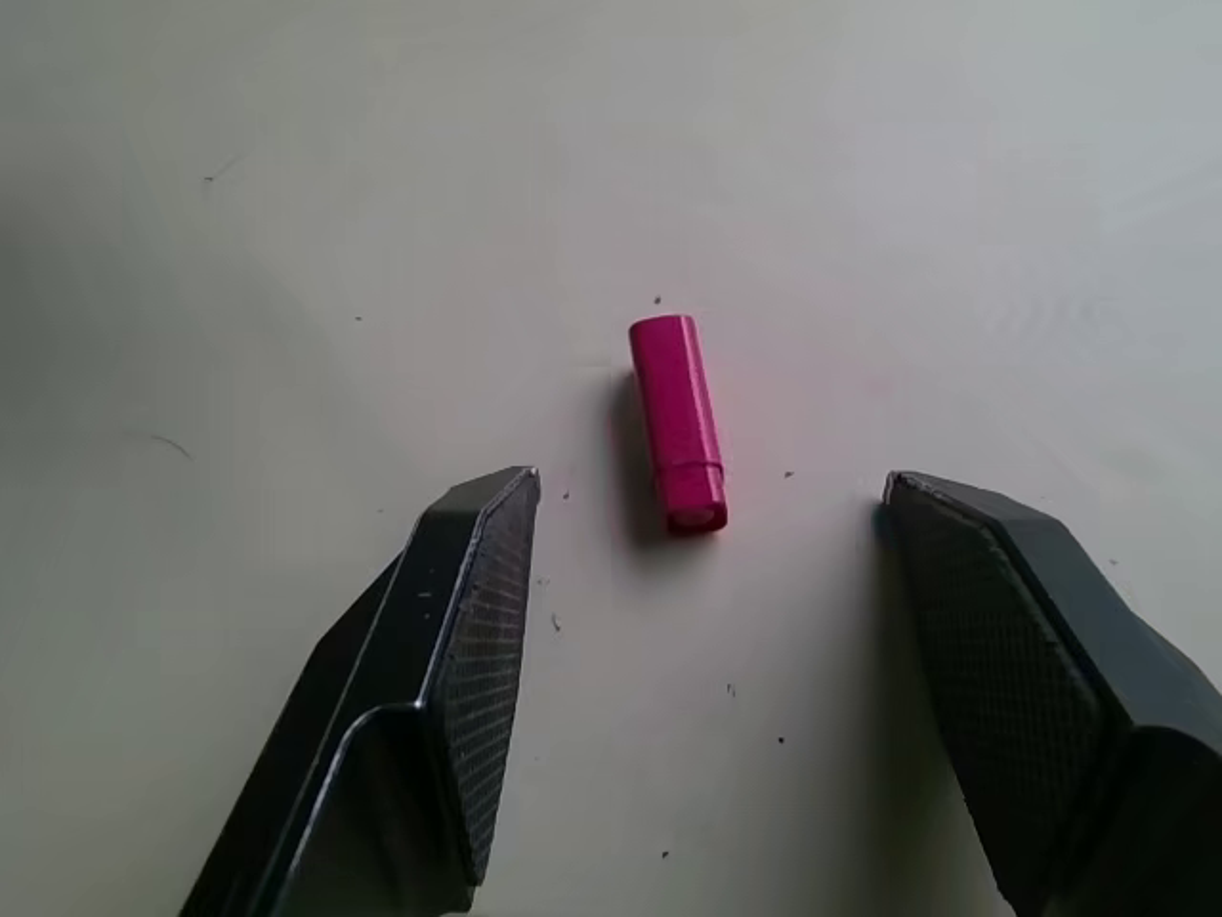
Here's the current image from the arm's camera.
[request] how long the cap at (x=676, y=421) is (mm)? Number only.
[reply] 31
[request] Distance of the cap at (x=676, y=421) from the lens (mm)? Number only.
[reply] 100
